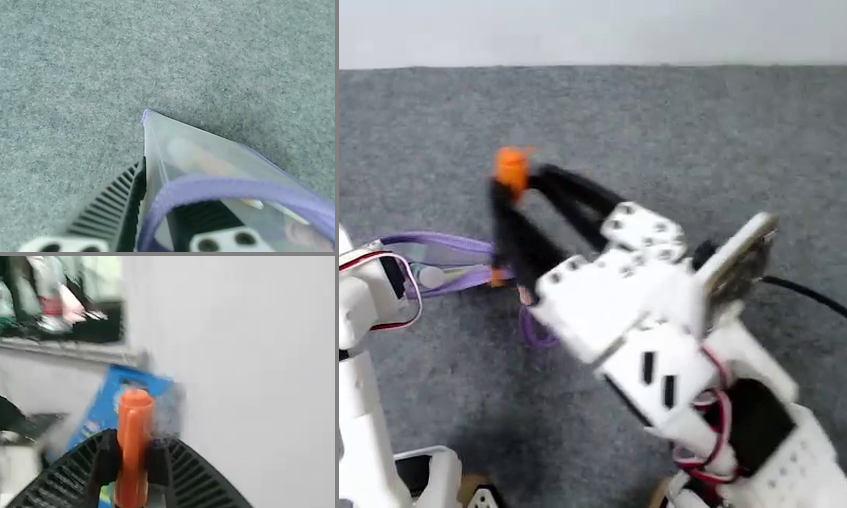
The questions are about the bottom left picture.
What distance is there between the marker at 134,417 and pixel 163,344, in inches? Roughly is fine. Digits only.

22

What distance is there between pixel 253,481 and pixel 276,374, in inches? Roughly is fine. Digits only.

7

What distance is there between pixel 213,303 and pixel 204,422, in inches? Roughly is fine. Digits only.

8

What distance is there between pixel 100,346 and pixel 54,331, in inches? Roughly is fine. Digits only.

10

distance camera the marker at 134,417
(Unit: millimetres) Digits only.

118

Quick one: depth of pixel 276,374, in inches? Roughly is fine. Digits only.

21

